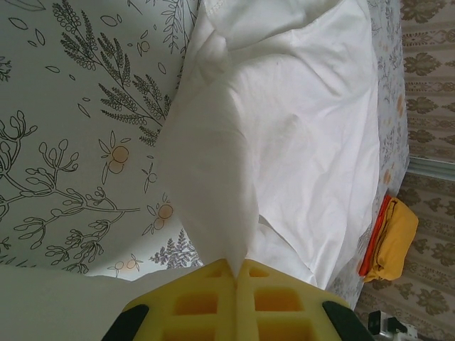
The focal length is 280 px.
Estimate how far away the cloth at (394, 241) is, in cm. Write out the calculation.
True size ≈ 20.2 cm
Edges: (382, 278), (406, 206)
Size in the image = √((406 - 382)² + (278 - 206)²) = 76 px
Depth = focal length · true size / size in the image = 280 · 20.2 / 76 = 74.4 cm
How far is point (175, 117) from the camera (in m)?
0.184
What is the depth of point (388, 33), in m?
0.476
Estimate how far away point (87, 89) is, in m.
0.149
